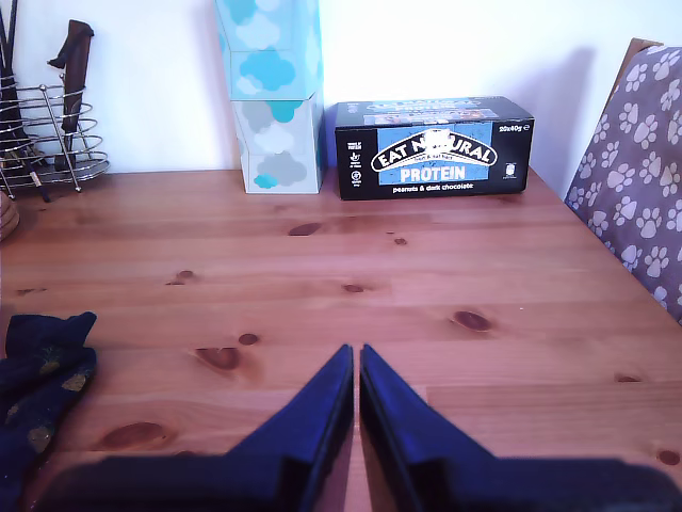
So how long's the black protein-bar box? 22.9 cm
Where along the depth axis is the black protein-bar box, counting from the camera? 57.5 cm
